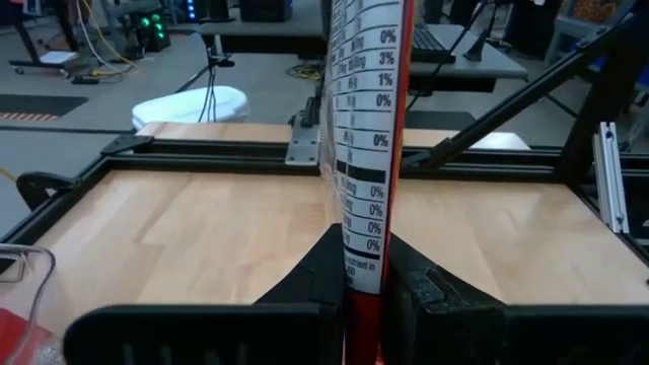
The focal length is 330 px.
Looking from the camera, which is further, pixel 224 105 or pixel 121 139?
pixel 224 105

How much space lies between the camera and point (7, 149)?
224.1 cm

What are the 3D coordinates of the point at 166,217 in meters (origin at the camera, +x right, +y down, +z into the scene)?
(-0.210, 0.041, 0.429)

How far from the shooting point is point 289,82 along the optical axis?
3.36 metres

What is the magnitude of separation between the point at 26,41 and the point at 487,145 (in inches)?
193.56

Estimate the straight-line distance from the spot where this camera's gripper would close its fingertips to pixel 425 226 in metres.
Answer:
0.34

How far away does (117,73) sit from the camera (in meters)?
3.60

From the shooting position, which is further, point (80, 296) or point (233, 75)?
point (233, 75)

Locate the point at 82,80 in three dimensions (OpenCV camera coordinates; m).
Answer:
(-2.555, -1.100, 3.393)

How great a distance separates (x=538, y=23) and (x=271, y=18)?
4.41m

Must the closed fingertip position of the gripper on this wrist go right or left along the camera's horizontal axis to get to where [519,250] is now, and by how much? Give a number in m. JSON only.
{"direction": "right", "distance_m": 0.221}

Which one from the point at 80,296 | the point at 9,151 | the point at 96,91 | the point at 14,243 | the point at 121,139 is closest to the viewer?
the point at 80,296

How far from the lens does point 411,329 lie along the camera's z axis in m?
0.06

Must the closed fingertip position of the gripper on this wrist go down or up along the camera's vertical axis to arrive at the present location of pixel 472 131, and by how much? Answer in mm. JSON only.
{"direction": "up", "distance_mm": 97}

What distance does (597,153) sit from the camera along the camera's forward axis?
455 mm

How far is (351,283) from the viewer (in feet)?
0.25

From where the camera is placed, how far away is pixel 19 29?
3.61 metres

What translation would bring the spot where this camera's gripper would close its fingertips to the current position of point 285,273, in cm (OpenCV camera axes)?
(-5.6, 7.6, 24.8)

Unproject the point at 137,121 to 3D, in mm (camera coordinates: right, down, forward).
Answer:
(-682, -233, 1172)

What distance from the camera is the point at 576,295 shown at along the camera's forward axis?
339 millimetres

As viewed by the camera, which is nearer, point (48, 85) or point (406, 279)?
point (406, 279)

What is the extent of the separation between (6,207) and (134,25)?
3.35m

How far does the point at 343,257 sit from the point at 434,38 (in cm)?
98.9

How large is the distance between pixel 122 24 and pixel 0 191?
10.331 feet

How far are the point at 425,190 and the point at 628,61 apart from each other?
0.29 meters

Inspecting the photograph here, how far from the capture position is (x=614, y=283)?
0.35 meters

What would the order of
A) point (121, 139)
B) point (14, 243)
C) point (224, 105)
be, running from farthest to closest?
point (224, 105) > point (121, 139) > point (14, 243)
